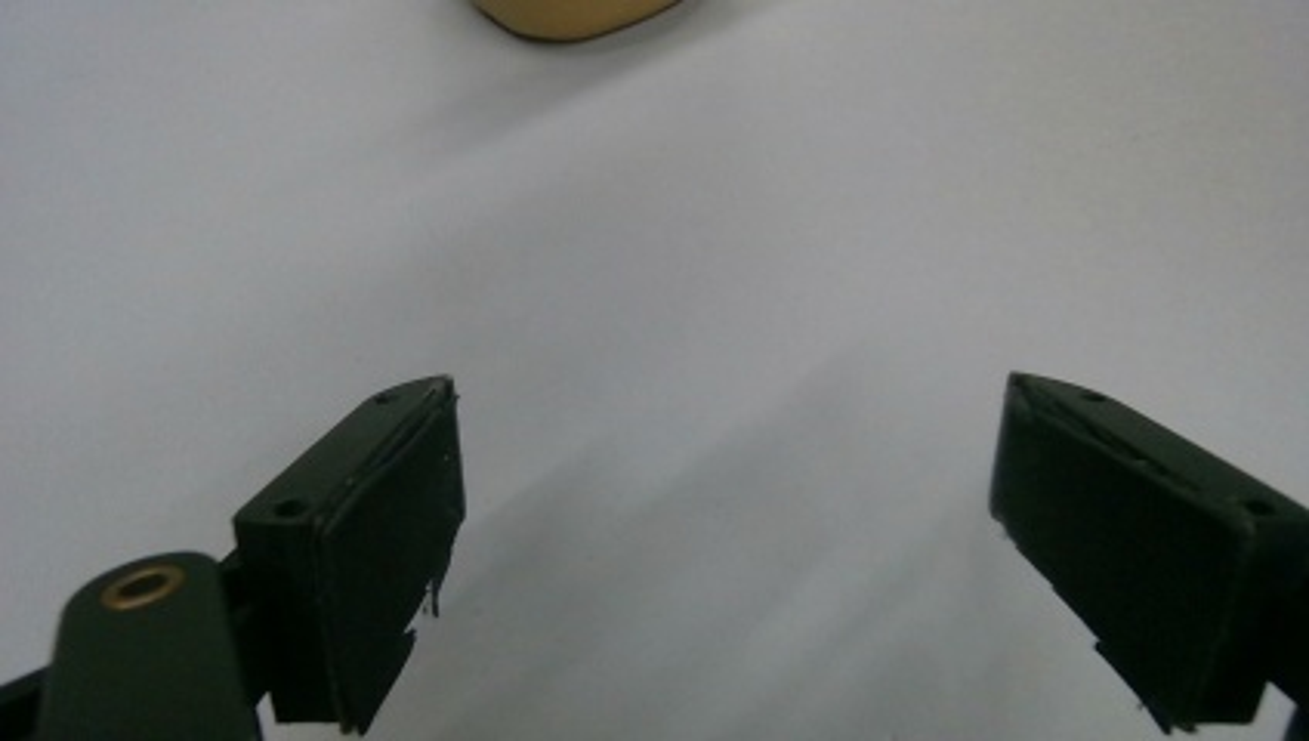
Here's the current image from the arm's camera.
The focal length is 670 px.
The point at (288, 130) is 0.000m above the tabletop.
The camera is 0.123m above the tabletop.
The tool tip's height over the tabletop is 0.020m.
